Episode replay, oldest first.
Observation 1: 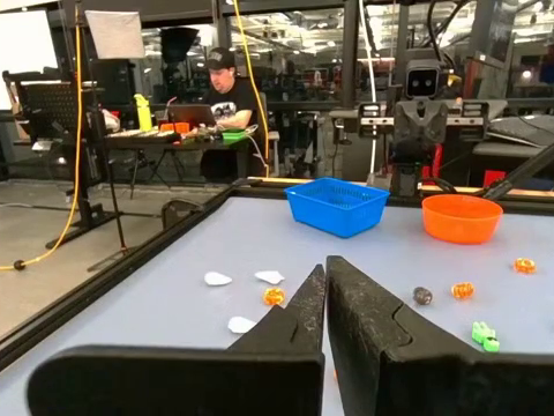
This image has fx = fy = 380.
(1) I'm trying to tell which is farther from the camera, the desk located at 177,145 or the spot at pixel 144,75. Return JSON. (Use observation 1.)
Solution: {"value": "spot at pixel 144,75"}
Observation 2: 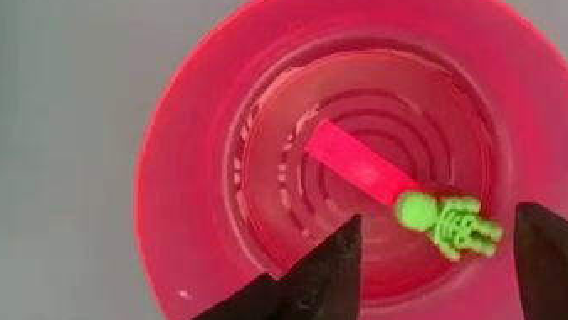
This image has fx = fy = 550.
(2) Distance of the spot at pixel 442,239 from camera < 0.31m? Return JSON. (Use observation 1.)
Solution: {"value": false}
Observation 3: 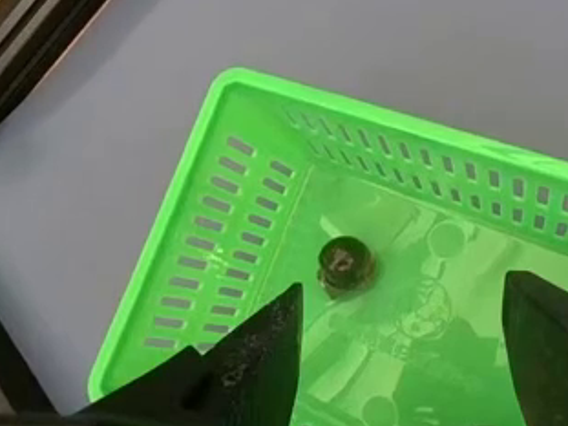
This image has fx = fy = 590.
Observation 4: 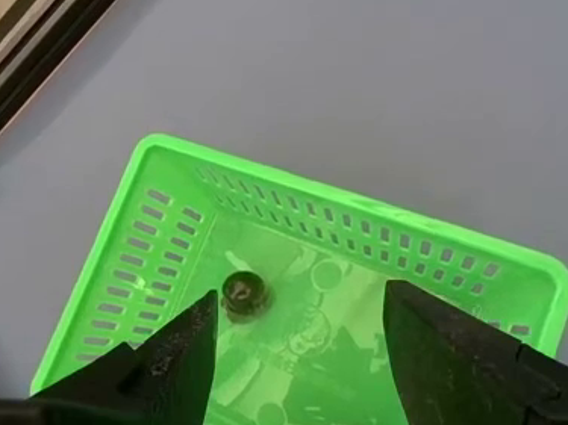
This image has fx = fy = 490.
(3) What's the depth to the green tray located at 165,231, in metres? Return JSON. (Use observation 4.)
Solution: {"value_m": 0.21}
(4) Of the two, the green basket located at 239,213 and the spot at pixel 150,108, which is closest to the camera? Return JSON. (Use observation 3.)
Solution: {"value": "green basket located at 239,213"}
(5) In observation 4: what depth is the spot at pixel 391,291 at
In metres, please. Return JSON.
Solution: {"value_m": 0.10}
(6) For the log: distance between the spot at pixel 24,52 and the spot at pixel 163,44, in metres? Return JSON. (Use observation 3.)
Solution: {"value_m": 0.07}
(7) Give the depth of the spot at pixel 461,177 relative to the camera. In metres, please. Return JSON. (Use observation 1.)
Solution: {"value_m": 1.01}
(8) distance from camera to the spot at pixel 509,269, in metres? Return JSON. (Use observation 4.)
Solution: {"value_m": 0.15}
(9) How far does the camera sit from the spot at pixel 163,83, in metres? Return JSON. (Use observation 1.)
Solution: {"value_m": 3.25}
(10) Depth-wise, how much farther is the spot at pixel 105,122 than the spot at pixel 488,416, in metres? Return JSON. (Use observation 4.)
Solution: {"value_m": 0.20}
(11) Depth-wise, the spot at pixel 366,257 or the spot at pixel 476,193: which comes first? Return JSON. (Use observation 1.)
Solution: {"value": "spot at pixel 366,257"}
